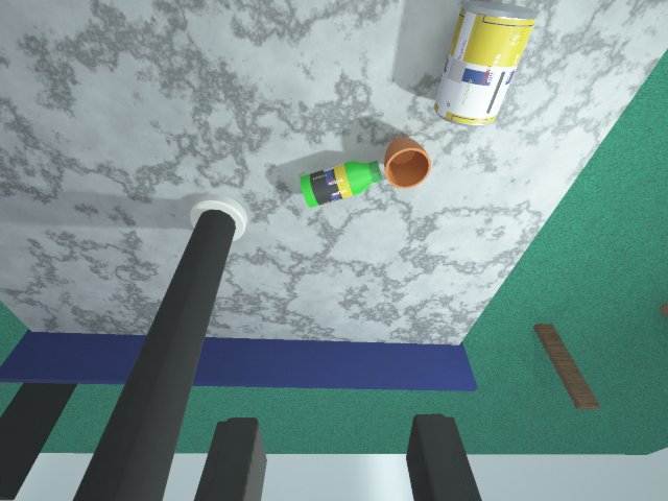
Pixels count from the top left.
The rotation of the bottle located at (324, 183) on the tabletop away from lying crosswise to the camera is 19 deg.
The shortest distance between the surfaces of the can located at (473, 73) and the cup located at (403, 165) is 1.7 inches.
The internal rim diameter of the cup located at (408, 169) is 2.2 inches.
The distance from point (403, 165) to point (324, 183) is 4.8 inches.
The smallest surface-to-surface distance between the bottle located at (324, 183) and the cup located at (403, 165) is 0.3 inches.
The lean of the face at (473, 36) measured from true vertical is 41 deg.
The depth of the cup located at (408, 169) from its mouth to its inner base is 1.9 inches.
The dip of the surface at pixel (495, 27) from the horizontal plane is 21 deg.
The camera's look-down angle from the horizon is 46 deg.
